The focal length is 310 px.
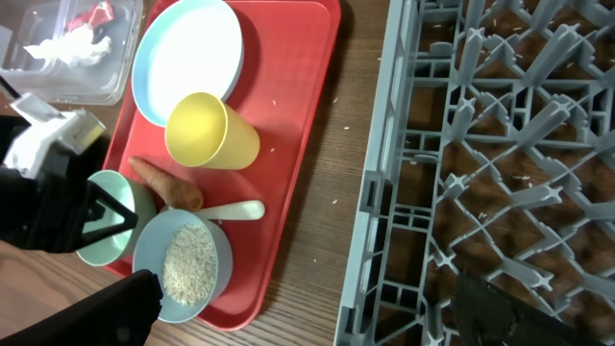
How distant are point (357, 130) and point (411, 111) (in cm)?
5.7

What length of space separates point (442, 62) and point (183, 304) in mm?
375

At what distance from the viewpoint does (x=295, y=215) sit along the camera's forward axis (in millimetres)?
342

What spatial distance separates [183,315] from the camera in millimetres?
334

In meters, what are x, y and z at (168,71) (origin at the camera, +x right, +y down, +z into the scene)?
(-0.192, -0.142, 0.438)

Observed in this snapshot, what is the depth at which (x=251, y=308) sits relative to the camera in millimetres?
336

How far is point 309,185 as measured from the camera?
1.120ft

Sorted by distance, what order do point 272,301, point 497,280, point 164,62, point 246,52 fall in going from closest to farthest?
1. point 497,280
2. point 272,301
3. point 246,52
4. point 164,62

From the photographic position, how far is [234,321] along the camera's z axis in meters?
0.34

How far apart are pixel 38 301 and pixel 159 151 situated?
320 mm

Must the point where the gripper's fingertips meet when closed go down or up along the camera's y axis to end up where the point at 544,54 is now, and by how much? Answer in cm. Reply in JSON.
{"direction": "up", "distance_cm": 12.0}

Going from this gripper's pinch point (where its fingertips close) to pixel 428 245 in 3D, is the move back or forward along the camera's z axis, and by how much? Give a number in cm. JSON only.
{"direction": "forward", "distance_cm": 18.1}

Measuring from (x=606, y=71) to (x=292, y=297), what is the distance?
1.108 feet

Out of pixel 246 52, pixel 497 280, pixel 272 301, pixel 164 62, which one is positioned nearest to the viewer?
pixel 497 280

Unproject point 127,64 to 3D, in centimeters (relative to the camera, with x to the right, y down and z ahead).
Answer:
(-27.3, -16.5, 47.6)

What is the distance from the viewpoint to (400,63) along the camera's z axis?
9.66 inches

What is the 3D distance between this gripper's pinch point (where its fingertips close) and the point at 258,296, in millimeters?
256

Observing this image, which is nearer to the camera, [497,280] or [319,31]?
[497,280]

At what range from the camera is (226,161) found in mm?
310

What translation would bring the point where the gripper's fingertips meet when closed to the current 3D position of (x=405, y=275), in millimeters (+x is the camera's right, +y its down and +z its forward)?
(93, 61, 193)

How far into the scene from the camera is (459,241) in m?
0.28

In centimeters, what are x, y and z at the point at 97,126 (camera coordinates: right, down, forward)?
(-20.7, -4.6, 30.9)

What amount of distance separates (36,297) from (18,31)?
1.616ft

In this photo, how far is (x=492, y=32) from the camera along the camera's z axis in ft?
0.95

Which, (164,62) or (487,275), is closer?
(487,275)

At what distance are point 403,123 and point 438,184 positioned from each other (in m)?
0.07

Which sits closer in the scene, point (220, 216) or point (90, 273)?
point (220, 216)
